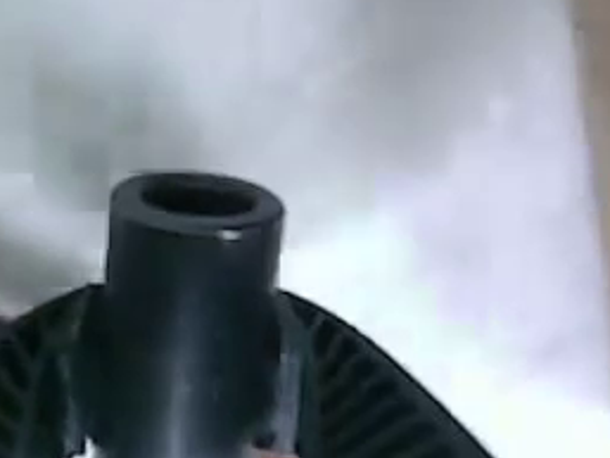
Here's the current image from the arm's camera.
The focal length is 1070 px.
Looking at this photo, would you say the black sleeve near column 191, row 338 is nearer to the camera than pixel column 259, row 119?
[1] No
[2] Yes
2
